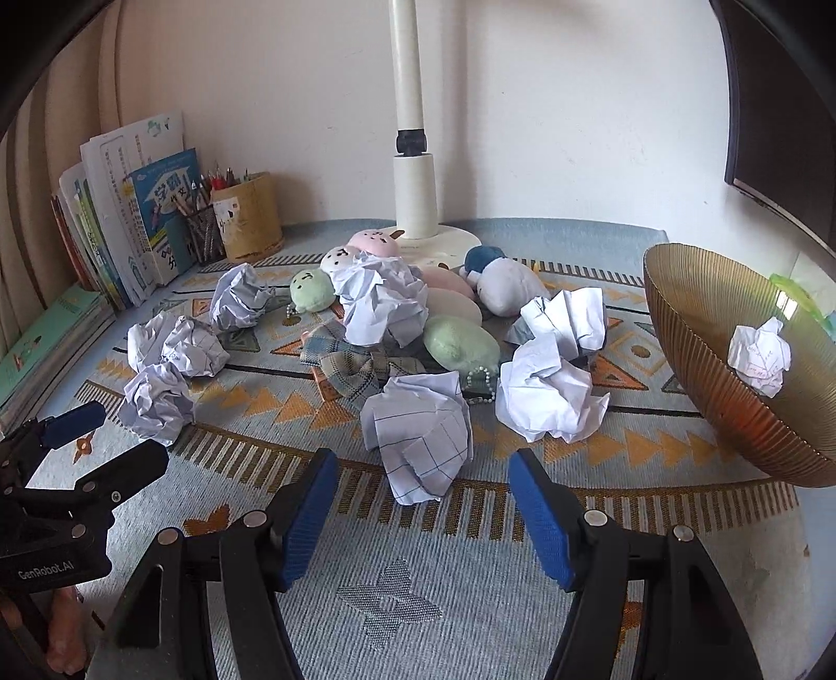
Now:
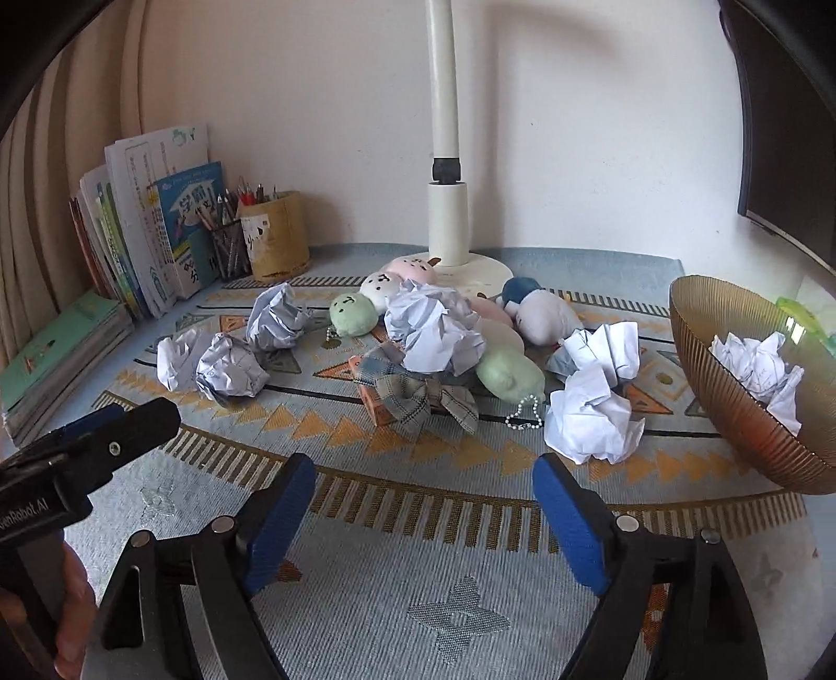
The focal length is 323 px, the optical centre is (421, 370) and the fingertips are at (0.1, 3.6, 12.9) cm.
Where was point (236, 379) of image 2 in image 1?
[196, 359]
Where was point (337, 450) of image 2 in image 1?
[284, 425]
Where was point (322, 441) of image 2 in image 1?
[271, 417]
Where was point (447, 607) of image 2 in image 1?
[377, 590]
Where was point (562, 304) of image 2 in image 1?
[527, 272]
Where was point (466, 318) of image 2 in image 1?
[407, 287]
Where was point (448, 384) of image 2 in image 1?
[396, 356]
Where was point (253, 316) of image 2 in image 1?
[215, 298]
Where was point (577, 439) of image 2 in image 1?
[524, 414]
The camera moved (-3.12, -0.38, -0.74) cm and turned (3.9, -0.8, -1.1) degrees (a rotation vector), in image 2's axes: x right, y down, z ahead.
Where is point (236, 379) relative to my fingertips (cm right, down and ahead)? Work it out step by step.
Match in image 1: (196, 359)
Lens distortion: too large to triangulate
Depth ≈ 20.9 cm
Right of the camera ≈ -13.5 cm
Down from the camera ≈ 0.6 cm
Offset = (right, down, depth) - fingertips = (-13.5, 0.6, 20.9) - (0.1, 3.6, 12.9) = (-13.6, -3.0, 8.0) cm
Between the fingers? no
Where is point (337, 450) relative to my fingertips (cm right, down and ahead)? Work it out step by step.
Match in image 1: (284, 425)
Lens distortion: too large to triangulate
Depth ≈ 19.1 cm
Right of the camera ≈ -5.2 cm
Down from the camera ≈ 4.9 cm
Offset = (right, down, depth) - fingertips = (-5.2, 4.9, 19.1) - (0.1, 3.6, 12.9) = (-5.3, 1.3, 6.2) cm
Between the fingers? no
